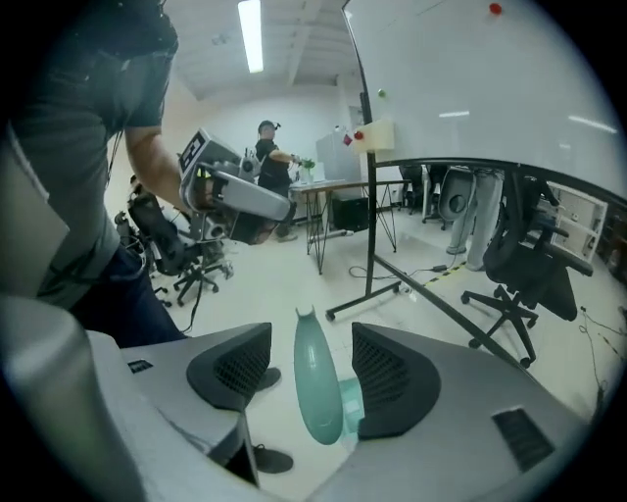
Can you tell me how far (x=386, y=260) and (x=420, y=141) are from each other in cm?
137.1

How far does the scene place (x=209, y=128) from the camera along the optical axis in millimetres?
2108

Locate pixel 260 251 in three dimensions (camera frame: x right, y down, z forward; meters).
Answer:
(-0.846, 0.029, 2.337)

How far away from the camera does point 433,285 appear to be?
105.9 centimetres

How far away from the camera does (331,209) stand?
106.72 inches

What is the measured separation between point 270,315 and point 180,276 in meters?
1.57

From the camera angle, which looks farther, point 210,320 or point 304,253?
point 304,253

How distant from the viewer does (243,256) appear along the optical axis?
223.9 cm

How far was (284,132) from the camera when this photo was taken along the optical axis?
2532 millimetres

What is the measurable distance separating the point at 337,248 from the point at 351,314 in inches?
44.71

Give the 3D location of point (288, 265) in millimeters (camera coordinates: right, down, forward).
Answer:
(-295, 194, 1830)

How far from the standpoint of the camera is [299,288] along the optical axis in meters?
1.40

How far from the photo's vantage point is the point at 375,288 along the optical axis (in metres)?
1.19

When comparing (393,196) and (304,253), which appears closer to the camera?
(304,253)

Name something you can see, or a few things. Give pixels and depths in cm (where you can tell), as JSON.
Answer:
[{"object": "pale floor", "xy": [285, 285], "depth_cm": 147.2}, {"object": "dustpan", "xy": [318, 381]}]

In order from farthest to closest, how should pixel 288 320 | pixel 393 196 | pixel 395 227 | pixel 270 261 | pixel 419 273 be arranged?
1. pixel 393 196
2. pixel 395 227
3. pixel 270 261
4. pixel 419 273
5. pixel 288 320

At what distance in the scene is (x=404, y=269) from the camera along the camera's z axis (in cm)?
134.9

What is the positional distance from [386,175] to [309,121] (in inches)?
87.30
